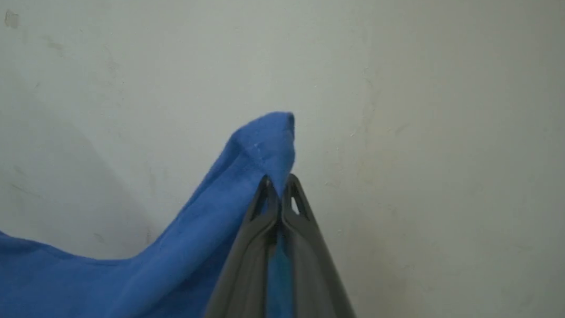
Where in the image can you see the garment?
(260,153)

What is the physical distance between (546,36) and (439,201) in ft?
0.489

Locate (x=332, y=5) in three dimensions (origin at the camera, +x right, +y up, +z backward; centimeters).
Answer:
(3.6, 11.1, -18.8)

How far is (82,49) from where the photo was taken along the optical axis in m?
0.214

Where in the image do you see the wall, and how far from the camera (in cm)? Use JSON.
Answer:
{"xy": [445, 116], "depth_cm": 20.7}

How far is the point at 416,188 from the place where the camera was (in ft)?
0.759

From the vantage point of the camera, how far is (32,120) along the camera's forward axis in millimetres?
243

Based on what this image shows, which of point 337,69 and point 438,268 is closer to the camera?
point 337,69

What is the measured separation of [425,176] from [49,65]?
0.347 metres

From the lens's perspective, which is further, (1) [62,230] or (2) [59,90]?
(1) [62,230]

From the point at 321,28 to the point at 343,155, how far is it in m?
0.102

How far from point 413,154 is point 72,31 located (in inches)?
11.99

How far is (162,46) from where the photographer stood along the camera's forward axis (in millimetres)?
208

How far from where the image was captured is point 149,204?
26.4 cm

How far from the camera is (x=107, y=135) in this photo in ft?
0.791

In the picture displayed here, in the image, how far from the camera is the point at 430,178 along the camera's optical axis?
227 millimetres

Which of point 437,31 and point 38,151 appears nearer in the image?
point 437,31

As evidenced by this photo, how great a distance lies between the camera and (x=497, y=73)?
0.634 feet

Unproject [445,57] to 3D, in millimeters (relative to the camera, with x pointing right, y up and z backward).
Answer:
(122, 76, -193)
